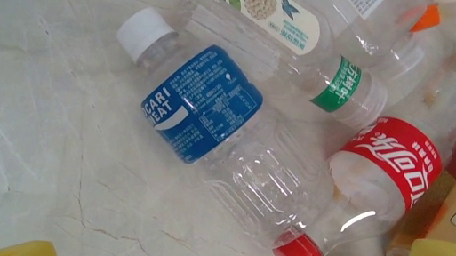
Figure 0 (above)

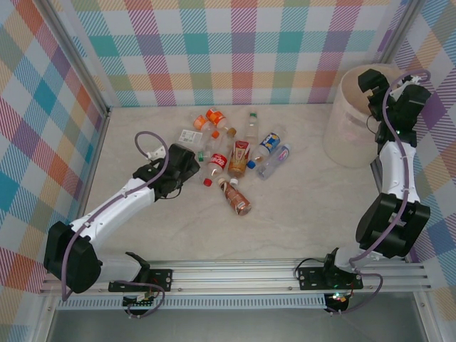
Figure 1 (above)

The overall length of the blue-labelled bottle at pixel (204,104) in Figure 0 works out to 0.162 metres.
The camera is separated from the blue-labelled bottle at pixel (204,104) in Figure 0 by 0.188 metres.
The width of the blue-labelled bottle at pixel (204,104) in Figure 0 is 0.060 metres.
